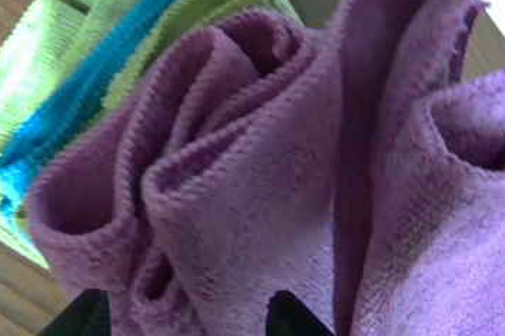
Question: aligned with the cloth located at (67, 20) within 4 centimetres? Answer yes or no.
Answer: No

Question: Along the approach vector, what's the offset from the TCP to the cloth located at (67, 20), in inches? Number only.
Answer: 4.2

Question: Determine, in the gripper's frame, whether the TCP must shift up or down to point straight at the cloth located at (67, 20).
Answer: up

